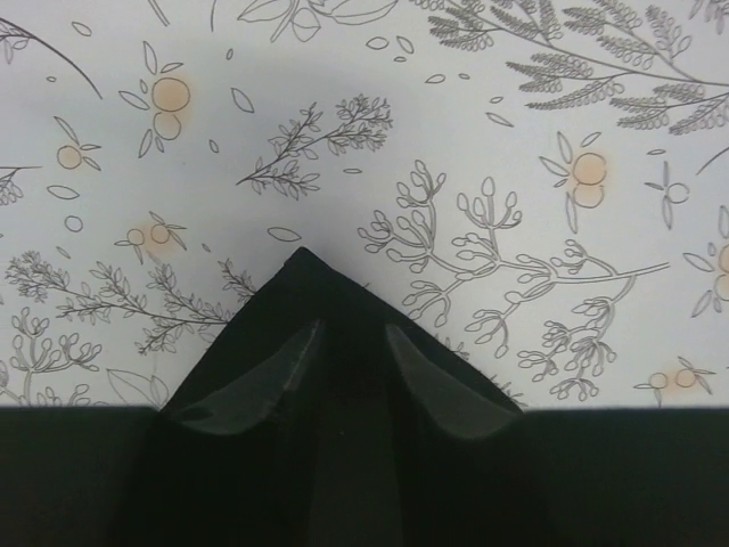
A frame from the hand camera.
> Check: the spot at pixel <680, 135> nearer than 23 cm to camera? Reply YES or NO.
YES.
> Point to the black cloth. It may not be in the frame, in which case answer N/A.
<305, 279>
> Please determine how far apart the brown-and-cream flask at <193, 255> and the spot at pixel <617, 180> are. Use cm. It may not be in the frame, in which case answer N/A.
N/A
